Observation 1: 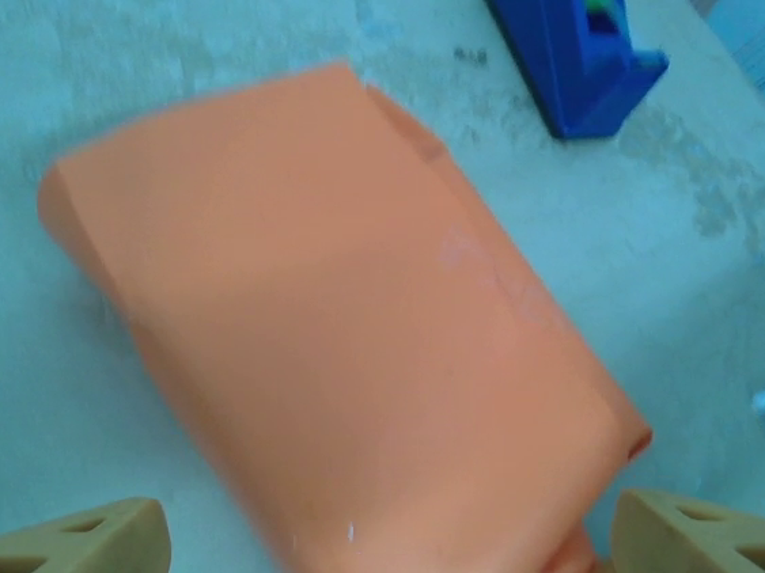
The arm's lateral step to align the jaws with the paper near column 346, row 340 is 1.4cm to the left.
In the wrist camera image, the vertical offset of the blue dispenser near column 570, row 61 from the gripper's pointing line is 7.5cm up.
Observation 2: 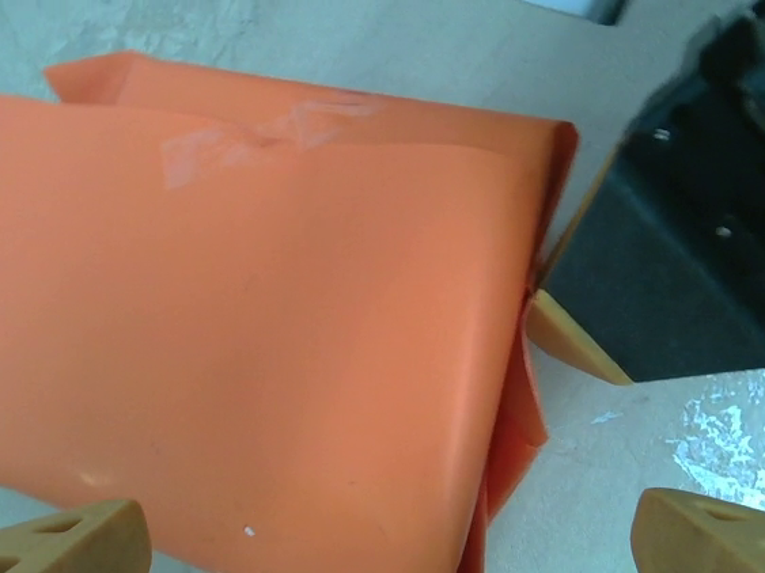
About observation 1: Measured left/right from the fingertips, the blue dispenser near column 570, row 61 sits 12.6cm to the right.
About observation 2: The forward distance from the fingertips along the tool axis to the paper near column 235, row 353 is 6.0cm.
